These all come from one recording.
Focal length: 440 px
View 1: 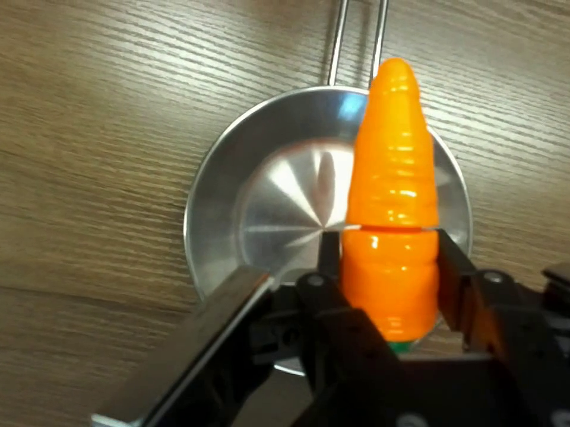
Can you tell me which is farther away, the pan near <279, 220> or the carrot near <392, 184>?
The pan.

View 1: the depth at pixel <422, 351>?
Approx. 9.0 cm.

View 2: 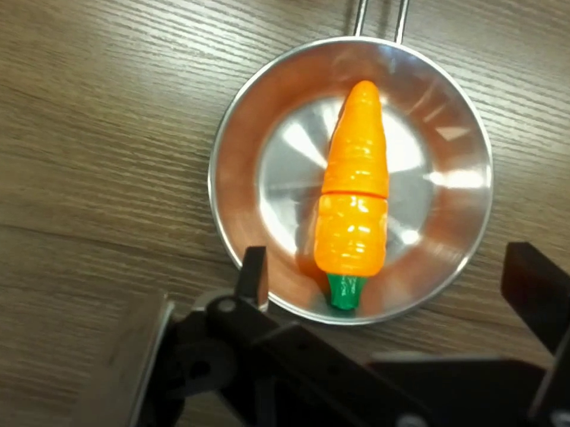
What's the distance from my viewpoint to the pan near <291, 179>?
Approx. 23.3 cm.

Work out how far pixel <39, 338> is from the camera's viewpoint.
Approx. 23.5 cm.

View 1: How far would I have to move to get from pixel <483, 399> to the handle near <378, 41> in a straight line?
Approx. 19.8 cm.

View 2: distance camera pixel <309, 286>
Approx. 22.4 cm.

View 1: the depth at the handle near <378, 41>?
Approx. 23.4 cm.

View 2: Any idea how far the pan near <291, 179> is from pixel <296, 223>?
Approx. 2.4 cm.

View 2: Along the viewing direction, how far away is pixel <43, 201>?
Approx. 23.2 cm.

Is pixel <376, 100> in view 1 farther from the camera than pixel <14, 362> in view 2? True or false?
False.

